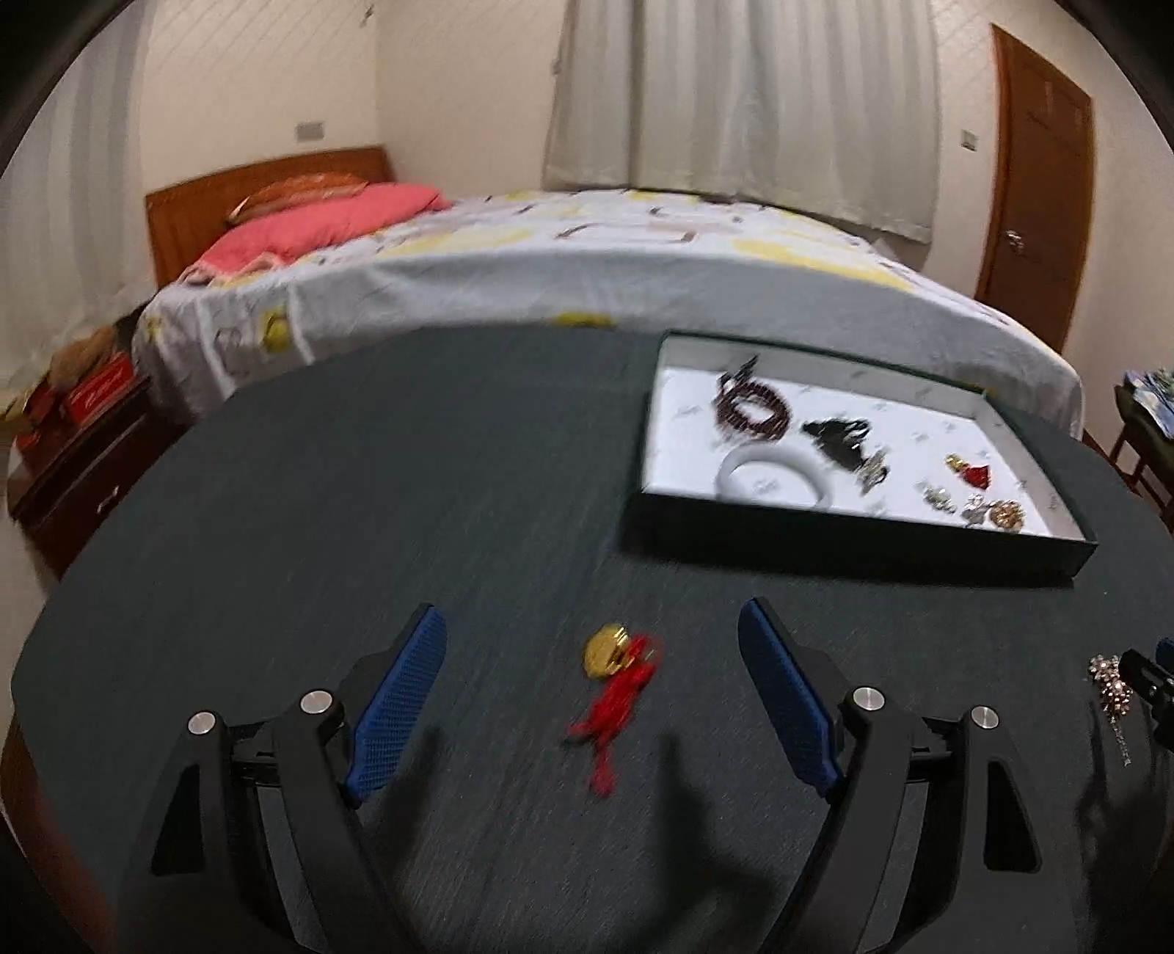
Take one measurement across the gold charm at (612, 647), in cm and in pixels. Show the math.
Real size ≈ 2.1 cm
Edges: (583, 664), (629, 639)
Apparent size = √((629 - 583)² + (664 - 639)²) = 52 px
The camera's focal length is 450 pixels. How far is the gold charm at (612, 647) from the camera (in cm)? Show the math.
Distance = focal length · real size / apparent size = 450 · 2.1 / 52 = 18.2 cm
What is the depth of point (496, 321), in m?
0.556
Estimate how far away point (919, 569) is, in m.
0.197
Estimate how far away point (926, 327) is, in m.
0.438
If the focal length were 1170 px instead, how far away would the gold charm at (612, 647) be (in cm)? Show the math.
Distance = focal length · real size / apparent size = 1170 · 2.1 / 52 = 47.2 cm
